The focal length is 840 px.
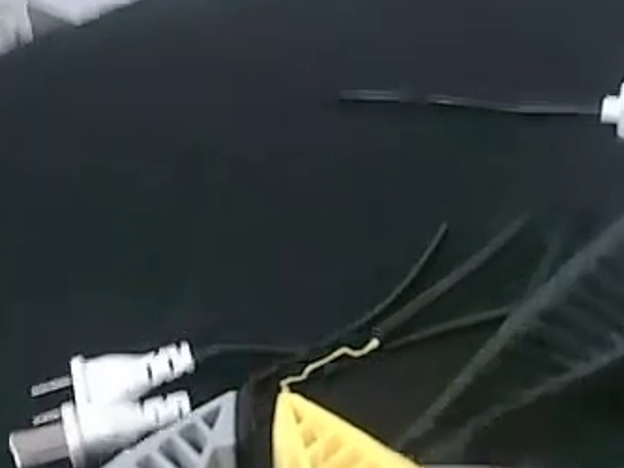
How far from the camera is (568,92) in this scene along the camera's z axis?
1.302ft

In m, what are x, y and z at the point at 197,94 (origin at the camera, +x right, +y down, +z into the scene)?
(-0.056, -0.068, 0.415)

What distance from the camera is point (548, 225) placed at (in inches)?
12.88

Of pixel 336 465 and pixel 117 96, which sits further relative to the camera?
pixel 117 96

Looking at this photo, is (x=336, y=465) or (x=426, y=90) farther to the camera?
(x=426, y=90)

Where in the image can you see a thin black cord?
[255, 427]

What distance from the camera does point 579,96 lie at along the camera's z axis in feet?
1.290

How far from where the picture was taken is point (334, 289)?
12.12 inches

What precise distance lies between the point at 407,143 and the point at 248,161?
0.231 ft

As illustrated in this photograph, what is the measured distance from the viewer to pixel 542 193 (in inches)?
13.47

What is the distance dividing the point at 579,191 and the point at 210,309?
6.11 inches

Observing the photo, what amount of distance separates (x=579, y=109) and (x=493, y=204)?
79mm

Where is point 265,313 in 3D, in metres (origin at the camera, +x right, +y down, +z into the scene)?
(-0.017, 0.029, 0.301)

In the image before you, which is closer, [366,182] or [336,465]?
[336,465]

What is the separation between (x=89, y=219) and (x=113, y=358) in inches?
3.27

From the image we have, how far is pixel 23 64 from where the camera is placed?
0.448 m

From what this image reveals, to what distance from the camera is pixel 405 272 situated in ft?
1.025

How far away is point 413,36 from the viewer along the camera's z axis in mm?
446
